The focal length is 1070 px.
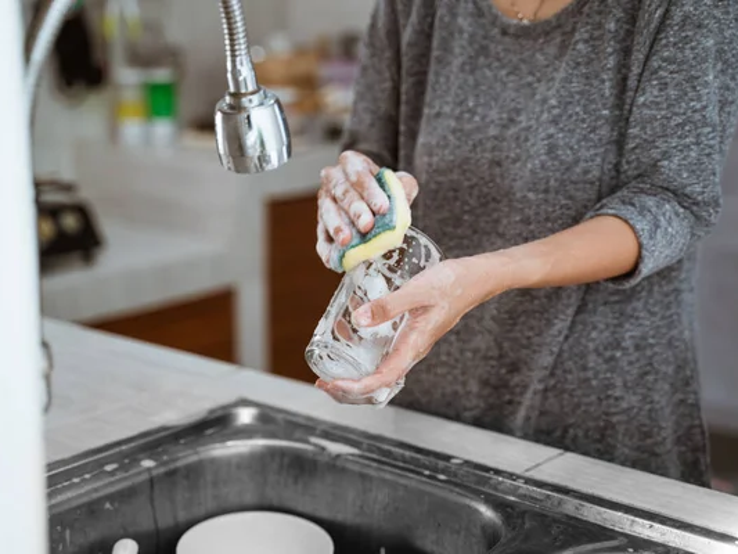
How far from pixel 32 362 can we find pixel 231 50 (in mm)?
416

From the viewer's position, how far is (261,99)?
828 millimetres

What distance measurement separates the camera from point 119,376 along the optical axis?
1343 millimetres

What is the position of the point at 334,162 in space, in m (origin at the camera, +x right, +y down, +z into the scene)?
(-0.10, -0.34, 3.16)

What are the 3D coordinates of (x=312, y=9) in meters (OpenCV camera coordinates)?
(-0.20, -0.94, 3.77)

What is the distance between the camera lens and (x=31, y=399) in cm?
45

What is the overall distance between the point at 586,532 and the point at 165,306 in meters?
1.90

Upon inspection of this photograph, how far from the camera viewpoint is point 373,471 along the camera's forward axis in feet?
3.50

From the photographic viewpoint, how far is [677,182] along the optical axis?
1081mm

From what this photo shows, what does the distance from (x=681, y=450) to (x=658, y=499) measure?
33 cm

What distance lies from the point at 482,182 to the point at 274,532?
477 millimetres

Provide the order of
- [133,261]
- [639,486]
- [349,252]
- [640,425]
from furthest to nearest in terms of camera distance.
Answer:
[133,261], [640,425], [639,486], [349,252]

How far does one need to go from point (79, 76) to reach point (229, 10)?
98.4 inches

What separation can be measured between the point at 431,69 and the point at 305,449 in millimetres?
490

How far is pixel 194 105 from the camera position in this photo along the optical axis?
139 inches

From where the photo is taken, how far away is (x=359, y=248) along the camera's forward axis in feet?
2.81

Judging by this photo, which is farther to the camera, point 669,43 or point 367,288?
point 669,43

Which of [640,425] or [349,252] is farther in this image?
[640,425]

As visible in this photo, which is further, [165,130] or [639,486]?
[165,130]

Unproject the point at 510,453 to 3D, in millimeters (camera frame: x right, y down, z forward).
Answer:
(143, 179, 1089)

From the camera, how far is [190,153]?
2.99m

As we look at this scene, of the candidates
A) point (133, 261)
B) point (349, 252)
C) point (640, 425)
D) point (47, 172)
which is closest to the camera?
point (349, 252)

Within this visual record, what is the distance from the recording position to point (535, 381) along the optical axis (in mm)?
1261
